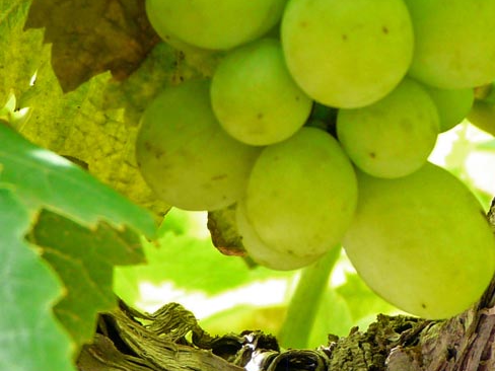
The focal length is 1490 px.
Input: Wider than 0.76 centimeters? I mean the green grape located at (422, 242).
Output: Yes.
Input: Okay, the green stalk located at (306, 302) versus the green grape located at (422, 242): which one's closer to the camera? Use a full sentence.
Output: From the camera's viewpoint, the closer of the green stalk located at (306, 302) and the green grape located at (422, 242) is the green grape.
